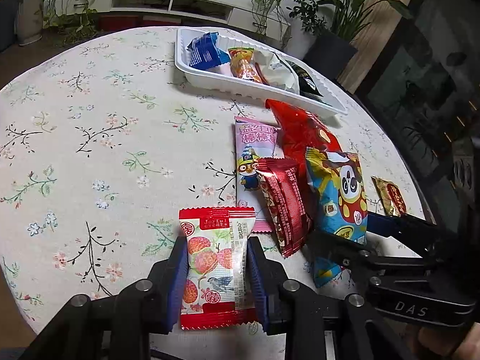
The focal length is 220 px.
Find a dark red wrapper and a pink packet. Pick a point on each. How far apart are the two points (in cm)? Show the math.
Dark red wrapper: pixel (284, 212), depth ~ 16.7 cm
Pink packet: pixel (254, 148), depth ~ 20.4 cm
Difference across the image ~ 5.9 cm
Depth difference = 20.4 - 16.7 = 3.7 cm
Distance = sqrt(difference across the image**2 + depth difference**2) = sqrt(5.9**2 + 3.7**2) = 7.0 cm
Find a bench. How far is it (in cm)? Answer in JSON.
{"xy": [88, 144], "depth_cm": 17.5}
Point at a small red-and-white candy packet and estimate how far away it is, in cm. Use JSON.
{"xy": [216, 265], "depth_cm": 11.1}
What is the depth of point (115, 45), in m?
0.307
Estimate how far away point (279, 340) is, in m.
0.128
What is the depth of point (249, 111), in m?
0.279
